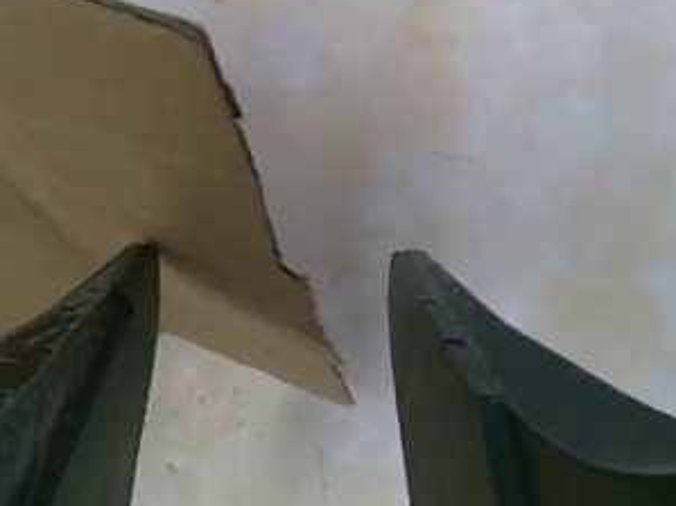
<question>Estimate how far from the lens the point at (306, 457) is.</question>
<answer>About 9.9in from the camera.</answer>
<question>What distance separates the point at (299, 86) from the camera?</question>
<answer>Its depth is about 10.2in.</answer>
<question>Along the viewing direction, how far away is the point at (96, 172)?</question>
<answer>5.3in.</answer>
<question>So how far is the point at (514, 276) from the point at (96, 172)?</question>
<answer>5.8in or so.</answer>
